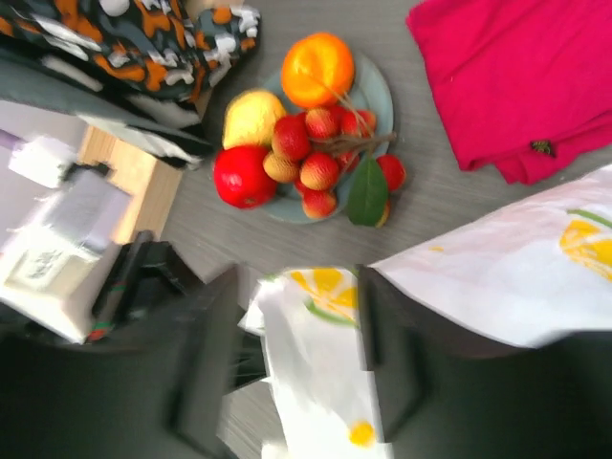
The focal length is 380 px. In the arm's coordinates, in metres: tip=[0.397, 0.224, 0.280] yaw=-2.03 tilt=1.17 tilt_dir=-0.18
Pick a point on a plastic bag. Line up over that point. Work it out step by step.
Plastic bag: at (300, 377)
Where the gripper would land: (446, 295)
Gap right in the image ≈ -0.015 m
Gap up in the image ≈ -0.044 m
Image right, in the arm's axes = (cos(yaw), sin(yaw)) = (cos(-2.03), sin(-2.03)) = (-0.443, -0.896)
Image up, in the arm's axes = (-sin(yaw), cos(yaw)) = (0.896, -0.443)
Move = gap right × image right + gap up × image up = -0.015 × (-0.443, -0.896) + (-0.044) × (0.896, -0.443) = (-0.033, 0.033) m
New position = tip + move = (0.397, 0.224) + (-0.033, 0.033) = (0.364, 0.257) m
Length of the move = √((-0.033)² + 0.033²) = 0.047 m
Already lined up (within 0.02 m)? 0.047 ≥ 0.02, so no
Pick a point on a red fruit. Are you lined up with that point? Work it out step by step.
Red fruit: at (245, 186)
Where the gripper would land: (446, 295)
Gap right in the image ≈ -0.190 m
Gap up in the image ≈ 0.118 m
Image right, in the arm's axes = (cos(yaw), sin(yaw)) = (cos(-2.03), sin(-2.03)) = (-0.443, -0.896)
Image up, in the arm's axes = (-sin(yaw), cos(yaw)) = (0.896, -0.443)
Move = gap right × image right + gap up × image up = -0.190 × (-0.443, -0.896) + 0.118 × (0.896, -0.443) = (0.190, 0.118) m
New position = tip + move = (0.397, 0.224) + (0.190, 0.118) = (0.587, 0.342) m
Length of the move = √(0.190² + 0.118²) = 0.224 m
Lined up (within 0.02 m)? 0.224 ≥ 0.02, so no
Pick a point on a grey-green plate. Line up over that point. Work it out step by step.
Grey-green plate: at (370, 95)
Where the gripper would land: (446, 295)
Gap right in the image ≈ -0.061 m
Gap up in the image ≈ 0.220 m
Image right, in the arm's axes = (cos(yaw), sin(yaw)) = (cos(-2.03), sin(-2.03)) = (-0.443, -0.896)
Image up, in the arm's axes = (-sin(yaw), cos(yaw)) = (0.896, -0.443)
Move = gap right × image right + gap up × image up = -0.061 × (-0.443, -0.896) + 0.220 × (0.896, -0.443) = (0.224, -0.043) m
New position = tip + move = (0.397, 0.224) + (0.224, -0.043) = (0.621, 0.181) m
Length of the move = √(0.224² + (-0.043)²) = 0.228 m
Already lined up (within 0.02 m)? 0.228 ≥ 0.02, so no
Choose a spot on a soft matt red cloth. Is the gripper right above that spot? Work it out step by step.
Soft matt red cloth: at (519, 69)
Where the gripper would land: (446, 295)
Gap right in the image ≈ 0.085 m
Gap up in the image ≈ 0.199 m
Image right, in the arm's axes = (cos(yaw), sin(yaw)) = (cos(-2.03), sin(-2.03)) = (-0.443, -0.896)
Image up, in the arm's axes = (-sin(yaw), cos(yaw)) = (0.896, -0.443)
Move = gap right × image right + gap up × image up = 0.085 × (-0.443, -0.896) + 0.199 × (0.896, -0.443) = (0.141, -0.164) m
New position = tip + move = (0.397, 0.224) + (0.141, -0.164) = (0.538, 0.060) m
Length of the move = √(0.141² + (-0.164)²) = 0.216 m
Lined up (within 0.02 m)? 0.216 ≥ 0.02, so no
